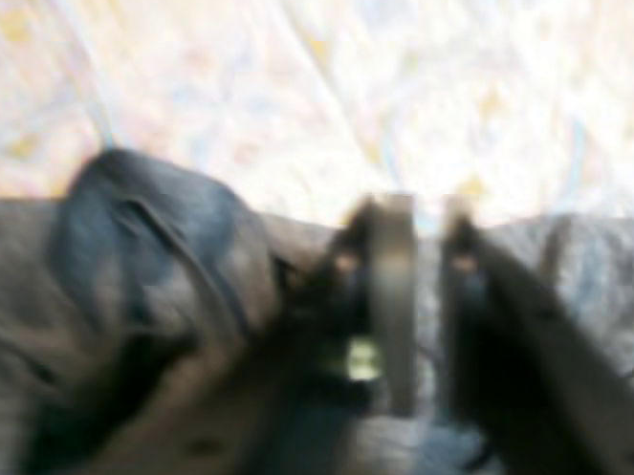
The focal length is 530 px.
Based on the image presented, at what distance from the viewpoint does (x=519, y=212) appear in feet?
0.655

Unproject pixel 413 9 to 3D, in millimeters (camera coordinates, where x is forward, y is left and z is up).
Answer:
(248, -46, 107)

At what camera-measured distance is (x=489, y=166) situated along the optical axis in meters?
0.210

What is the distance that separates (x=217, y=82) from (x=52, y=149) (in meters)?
0.079

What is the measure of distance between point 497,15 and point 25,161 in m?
0.224

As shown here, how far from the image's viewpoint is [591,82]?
0.212 metres

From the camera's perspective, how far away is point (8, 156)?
26.8 cm

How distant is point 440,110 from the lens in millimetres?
225

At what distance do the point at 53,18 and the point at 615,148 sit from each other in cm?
27.9

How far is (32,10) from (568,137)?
274 mm

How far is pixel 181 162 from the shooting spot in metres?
0.245

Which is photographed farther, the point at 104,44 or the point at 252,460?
the point at 104,44

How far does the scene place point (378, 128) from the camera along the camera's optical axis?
229mm

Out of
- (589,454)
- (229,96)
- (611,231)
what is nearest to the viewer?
(589,454)

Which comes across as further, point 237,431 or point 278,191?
point 278,191

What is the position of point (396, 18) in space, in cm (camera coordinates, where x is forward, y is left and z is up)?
(24.8, -3.8, 10.3)

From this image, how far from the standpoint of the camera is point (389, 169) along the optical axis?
0.724 feet

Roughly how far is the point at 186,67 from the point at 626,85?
20.0 cm

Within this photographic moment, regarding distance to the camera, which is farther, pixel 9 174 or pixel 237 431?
pixel 9 174

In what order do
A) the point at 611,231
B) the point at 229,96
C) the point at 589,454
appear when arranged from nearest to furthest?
the point at 589,454 → the point at 611,231 → the point at 229,96

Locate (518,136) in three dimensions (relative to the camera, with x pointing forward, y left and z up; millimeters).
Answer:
(212, -85, 43)

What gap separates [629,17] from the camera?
0.719 feet
